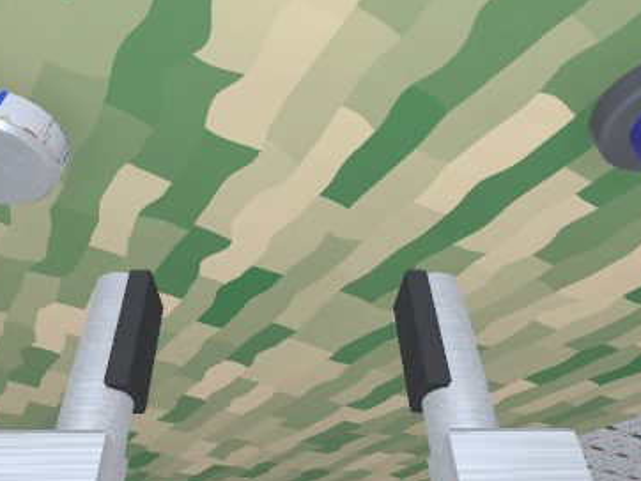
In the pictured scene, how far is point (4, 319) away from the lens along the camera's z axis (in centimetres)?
54.8

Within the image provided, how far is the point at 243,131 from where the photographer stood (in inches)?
13.91

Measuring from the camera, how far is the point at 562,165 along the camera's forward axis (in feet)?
1.30

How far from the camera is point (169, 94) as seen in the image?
1.065ft

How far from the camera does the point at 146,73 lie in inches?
12.23

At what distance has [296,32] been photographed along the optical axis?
0.964 feet

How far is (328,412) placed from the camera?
2.586ft

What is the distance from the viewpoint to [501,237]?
46.5 centimetres
